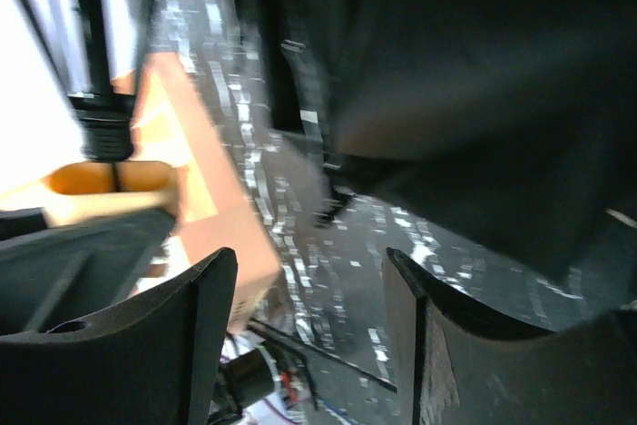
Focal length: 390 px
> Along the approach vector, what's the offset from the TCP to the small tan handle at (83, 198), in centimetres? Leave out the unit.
2.3
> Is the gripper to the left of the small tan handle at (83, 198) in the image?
no
